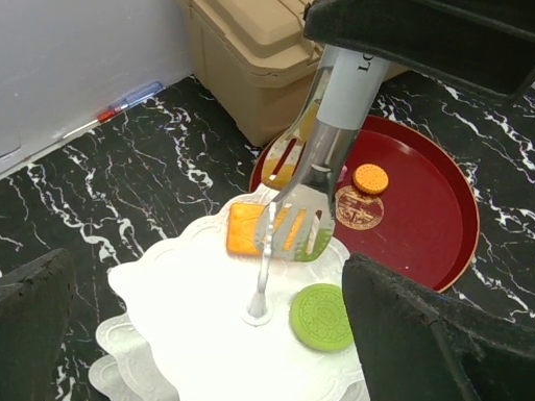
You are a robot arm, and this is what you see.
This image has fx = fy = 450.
If a gripper meant to grasp the leftmost of the green cookie or the top tier in the image slipped onto the other one, which did it end up grasping?
The green cookie
Does a push to the left in the image carry the top tier away from or toward the green cookie?
Away from
